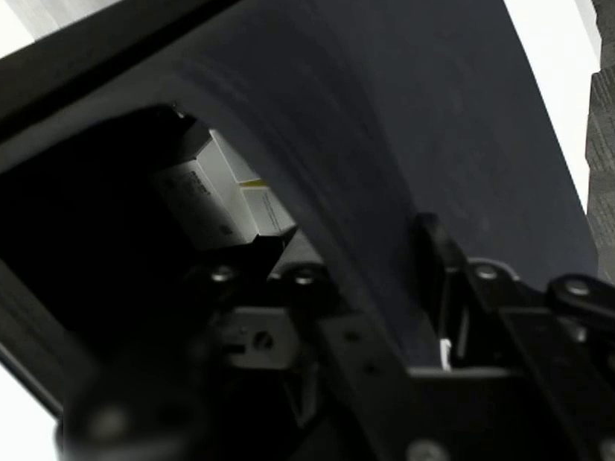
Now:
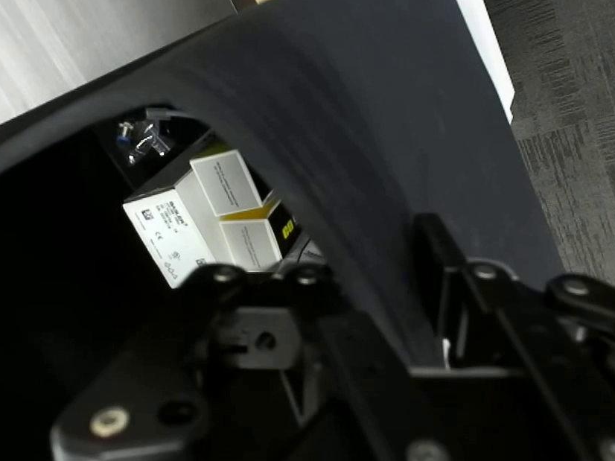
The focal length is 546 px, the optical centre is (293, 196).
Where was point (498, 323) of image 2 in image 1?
on the gripper
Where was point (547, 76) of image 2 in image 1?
out of view
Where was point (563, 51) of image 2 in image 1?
out of view
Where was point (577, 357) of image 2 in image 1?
on the gripper
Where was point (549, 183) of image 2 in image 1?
out of view
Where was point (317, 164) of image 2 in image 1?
moved
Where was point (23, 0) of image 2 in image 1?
out of view
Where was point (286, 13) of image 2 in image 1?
moved
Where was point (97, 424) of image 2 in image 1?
on the gripper
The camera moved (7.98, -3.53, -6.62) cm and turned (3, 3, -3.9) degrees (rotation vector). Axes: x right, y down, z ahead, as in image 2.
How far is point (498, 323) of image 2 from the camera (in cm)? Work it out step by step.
Same point in image 1: it moves with the camera, so can't triangulate
Depth by eye ≈ 10.1 cm
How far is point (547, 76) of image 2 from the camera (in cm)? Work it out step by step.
Same point in image 1: out of view, so can't triangulate
Depth by eye ≈ 127.1 cm
